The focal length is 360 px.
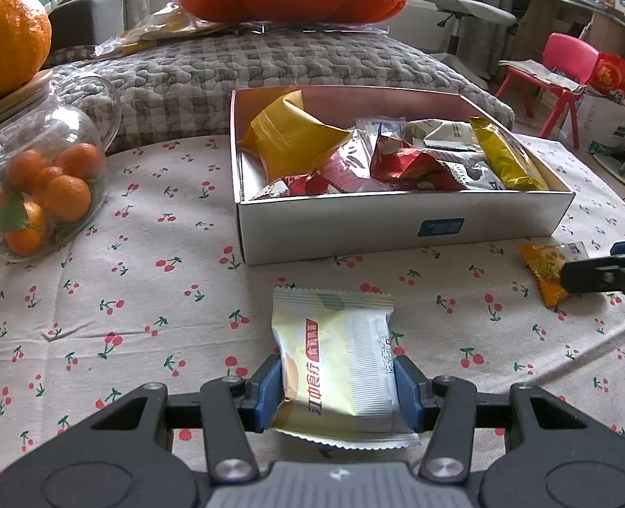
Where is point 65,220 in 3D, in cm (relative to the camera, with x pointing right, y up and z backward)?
(-19.5, 3.0, -23.3)

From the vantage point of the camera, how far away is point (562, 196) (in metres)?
0.22

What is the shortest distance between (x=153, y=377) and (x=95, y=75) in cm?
35.6

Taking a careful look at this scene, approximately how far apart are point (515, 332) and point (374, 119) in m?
0.24

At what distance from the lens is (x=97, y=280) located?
0.680ft

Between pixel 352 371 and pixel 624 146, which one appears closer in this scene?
pixel 352 371

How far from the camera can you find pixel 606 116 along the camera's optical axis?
109.4 cm

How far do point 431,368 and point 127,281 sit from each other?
187 millimetres

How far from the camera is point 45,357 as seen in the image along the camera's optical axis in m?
0.16

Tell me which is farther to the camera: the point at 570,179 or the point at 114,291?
the point at 570,179

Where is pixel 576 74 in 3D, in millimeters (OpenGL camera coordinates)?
(1129, 827, -1108)

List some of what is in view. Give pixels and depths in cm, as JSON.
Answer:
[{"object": "pale yellow-and-white snack packet", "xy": [335, 367], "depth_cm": 14.4}, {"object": "orange packet", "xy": [545, 270], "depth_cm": 20.5}, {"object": "white cardboard box", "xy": [389, 225], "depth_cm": 21.0}, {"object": "grey quilted cushion", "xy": [269, 73], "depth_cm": 34.2}]

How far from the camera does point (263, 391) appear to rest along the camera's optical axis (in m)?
0.10

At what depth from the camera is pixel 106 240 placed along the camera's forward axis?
0.23m

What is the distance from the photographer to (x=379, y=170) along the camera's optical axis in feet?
0.73

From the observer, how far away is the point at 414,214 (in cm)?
20.8

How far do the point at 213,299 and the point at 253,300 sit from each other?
0.02 meters
